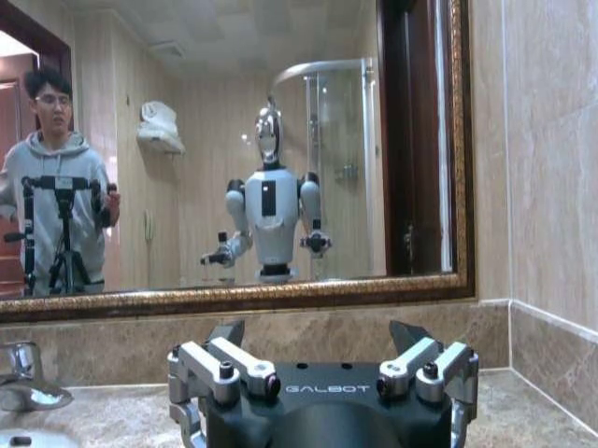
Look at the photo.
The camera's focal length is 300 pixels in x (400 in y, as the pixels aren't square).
[request] Give me the depth of the spot at pixel (464, 301).
Options: 464 centimeters | 73 centimeters | 250 centimeters | 135 centimeters
[reply] 73 centimeters
[request] Depth estimate for the spot at pixel (164, 308), please.
Options: 75 centimeters | 105 centimeters | 148 centimeters | 53 centimeters
[reply] 75 centimeters
[request] Please tell me the depth of the spot at pixel (147, 399) as seen from the camera.
Options: 25 centimeters | 69 centimeters | 42 centimeters
[reply] 69 centimeters
[request] Could you estimate how far the spot at pixel (486, 31) is from the camera?
Options: 144 centimeters | 102 centimeters | 72 centimeters
[reply] 72 centimeters
[request] Which object has the greater depth, the spot at pixel (121, 316) or the spot at pixel (245, 217)?
Options: the spot at pixel (245, 217) | the spot at pixel (121, 316)
[reply] the spot at pixel (245, 217)
[request] What distance is the spot at pixel (480, 427) from the camera at?
Options: 54 centimeters | 102 centimeters
[reply] 54 centimeters
